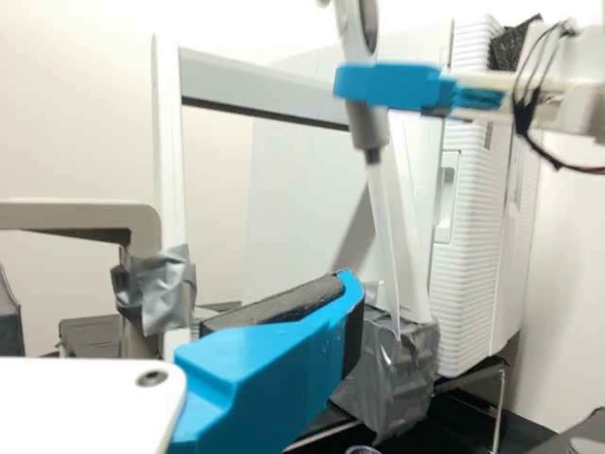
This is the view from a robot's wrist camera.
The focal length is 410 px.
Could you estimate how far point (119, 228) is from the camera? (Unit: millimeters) 321 mm.
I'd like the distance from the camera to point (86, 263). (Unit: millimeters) 878 mm.
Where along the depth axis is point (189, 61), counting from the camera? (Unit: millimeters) 383 mm.
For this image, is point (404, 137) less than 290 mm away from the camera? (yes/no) No.
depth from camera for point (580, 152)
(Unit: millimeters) 675 mm.
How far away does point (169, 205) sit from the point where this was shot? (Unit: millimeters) 344 mm.
